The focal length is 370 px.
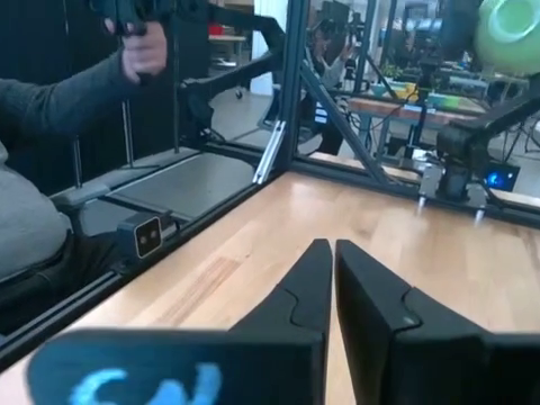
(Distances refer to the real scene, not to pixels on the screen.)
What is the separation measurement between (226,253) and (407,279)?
0.24 m

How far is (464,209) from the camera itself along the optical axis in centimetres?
67.5

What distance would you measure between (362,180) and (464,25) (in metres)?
0.35

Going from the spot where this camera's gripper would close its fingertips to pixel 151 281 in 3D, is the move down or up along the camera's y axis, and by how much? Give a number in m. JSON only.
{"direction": "down", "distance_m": 0.074}

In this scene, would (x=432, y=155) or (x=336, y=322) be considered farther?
(x=432, y=155)

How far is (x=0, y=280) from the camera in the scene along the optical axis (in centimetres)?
44.7

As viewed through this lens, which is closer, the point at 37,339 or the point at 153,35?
the point at 37,339

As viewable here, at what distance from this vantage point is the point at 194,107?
34.77 inches

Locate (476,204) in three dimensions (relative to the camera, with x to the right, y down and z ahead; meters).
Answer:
(0.397, 0.003, 0.668)

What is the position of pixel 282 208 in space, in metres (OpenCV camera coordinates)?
(0.024, 0.011, 0.641)

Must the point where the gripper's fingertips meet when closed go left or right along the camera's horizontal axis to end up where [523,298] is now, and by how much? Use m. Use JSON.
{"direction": "right", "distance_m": 0.306}

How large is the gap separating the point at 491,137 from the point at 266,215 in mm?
441

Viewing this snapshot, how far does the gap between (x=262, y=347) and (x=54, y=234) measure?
1.852ft

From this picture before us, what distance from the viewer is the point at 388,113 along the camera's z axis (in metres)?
1.79

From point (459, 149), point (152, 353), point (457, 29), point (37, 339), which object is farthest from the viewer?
point (459, 149)

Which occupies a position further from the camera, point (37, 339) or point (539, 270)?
point (539, 270)

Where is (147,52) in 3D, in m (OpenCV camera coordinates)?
(-0.167, -0.207, 0.509)

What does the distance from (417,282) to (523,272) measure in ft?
0.58

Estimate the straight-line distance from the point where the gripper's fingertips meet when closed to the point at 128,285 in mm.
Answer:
367

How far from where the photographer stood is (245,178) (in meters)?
0.79

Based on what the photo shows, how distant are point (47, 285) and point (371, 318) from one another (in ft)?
1.63

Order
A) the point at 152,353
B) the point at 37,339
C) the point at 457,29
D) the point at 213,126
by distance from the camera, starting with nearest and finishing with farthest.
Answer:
the point at 152,353 → the point at 37,339 → the point at 457,29 → the point at 213,126

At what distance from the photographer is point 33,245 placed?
1.593ft

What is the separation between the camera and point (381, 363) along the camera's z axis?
0.07 meters

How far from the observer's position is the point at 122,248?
449 mm

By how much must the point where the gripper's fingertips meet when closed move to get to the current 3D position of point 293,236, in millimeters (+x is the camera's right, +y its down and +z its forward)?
(18, 34, 440)

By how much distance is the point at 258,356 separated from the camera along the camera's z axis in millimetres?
34
